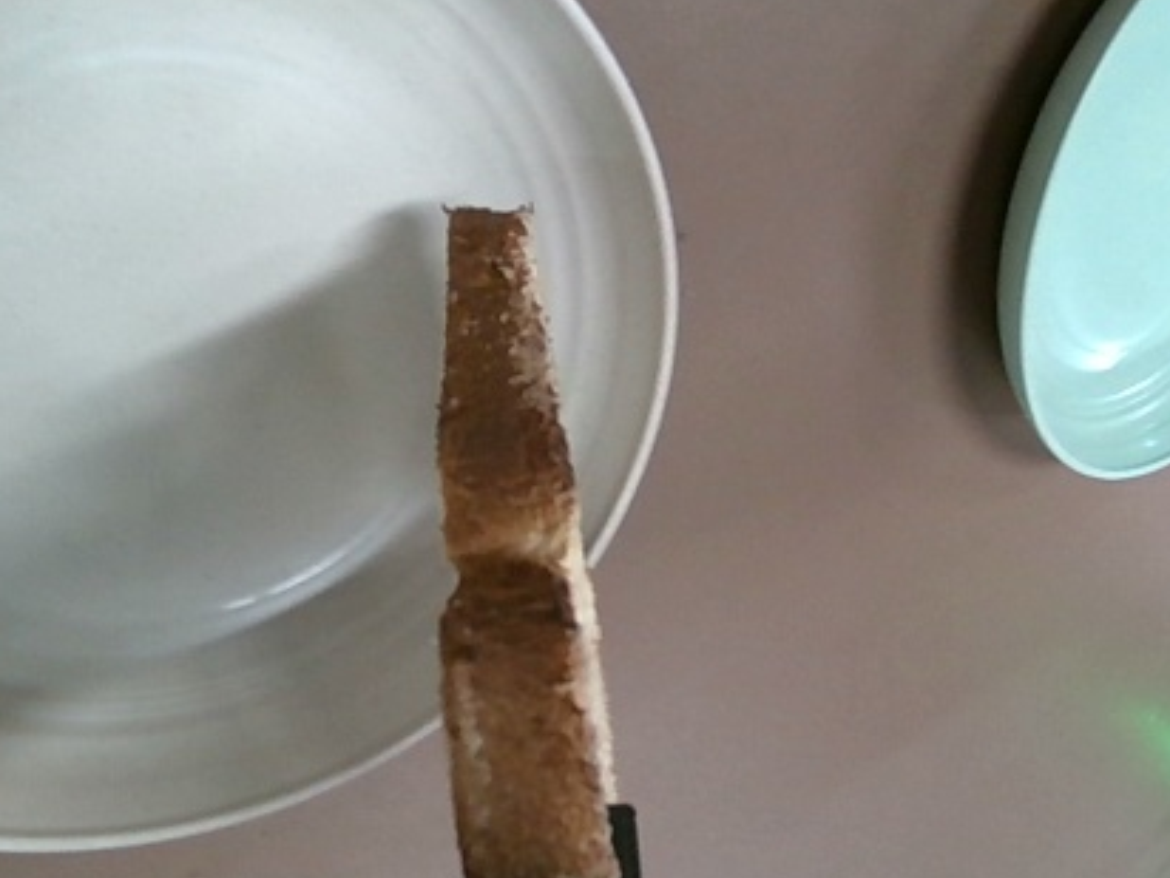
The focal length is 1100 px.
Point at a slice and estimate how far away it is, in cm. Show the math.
Pixel: (518, 669)
Edge pixels: (440, 669), (598, 652)
Span in the image = √((598 − 440)² + (669 − 652)²) = 159 px
Real span ≈ 1.8 cm
Depth = focal length × real span ÷ span in the image = 1100 × 1.8 ÷ 159 = 12.5 cm
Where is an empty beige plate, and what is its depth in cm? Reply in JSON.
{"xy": [63, 328], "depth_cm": 19.5}
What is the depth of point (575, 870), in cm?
11.8
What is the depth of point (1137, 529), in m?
0.477
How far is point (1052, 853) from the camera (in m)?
0.581
